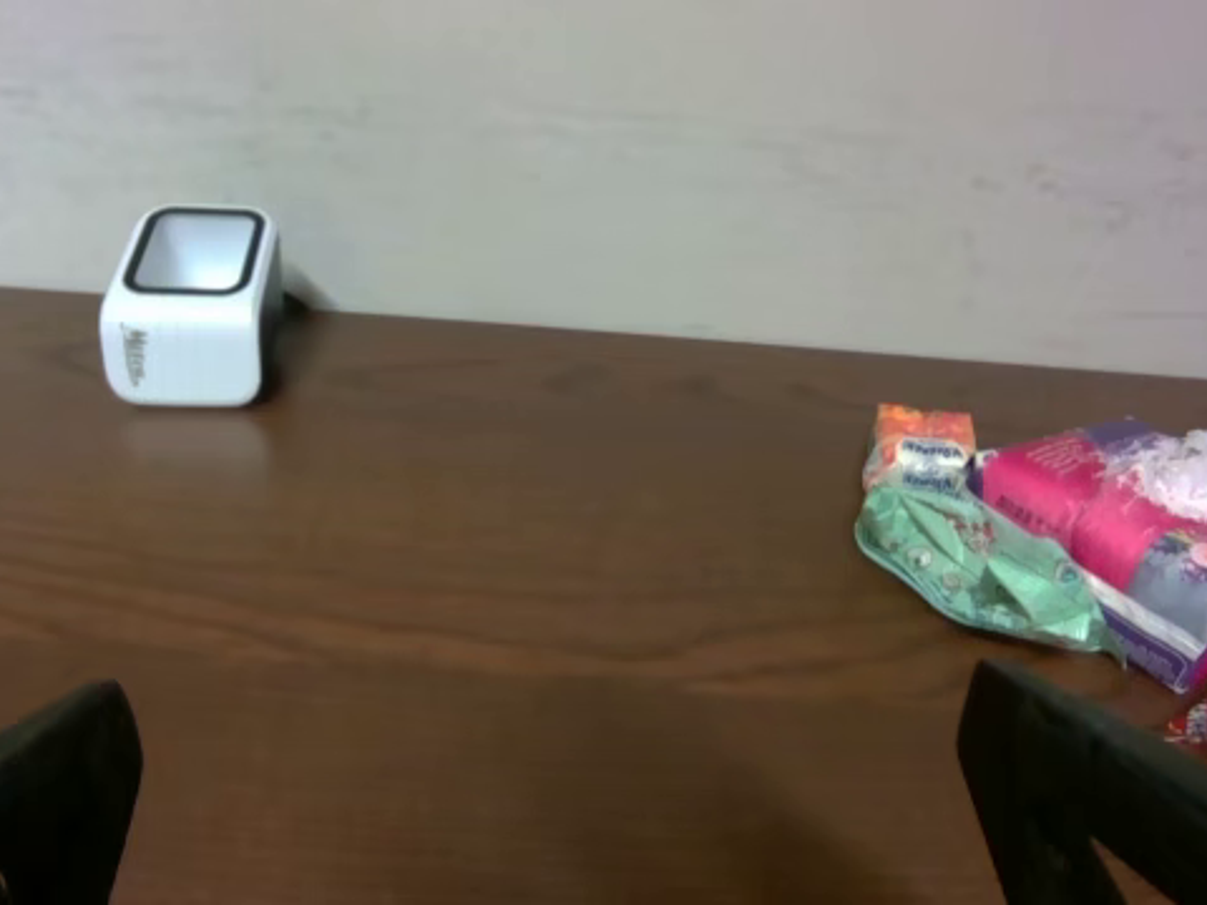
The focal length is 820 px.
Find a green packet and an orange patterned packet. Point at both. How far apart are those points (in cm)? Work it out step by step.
Green packet: pixel (997, 576), depth ≈ 33.4 cm
Orange patterned packet: pixel (924, 441), depth ≈ 43.7 cm
Offset across the image ≈ 6.0 cm
Depth offset = 43.7 − 33.4 = 10.3 cm
Total distance = √(offset across the image² + depth offset²) = √(6.0² + 10.3²) = 11.9 cm
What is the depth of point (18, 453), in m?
0.434
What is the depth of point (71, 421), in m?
0.465
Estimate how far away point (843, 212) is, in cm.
56.8
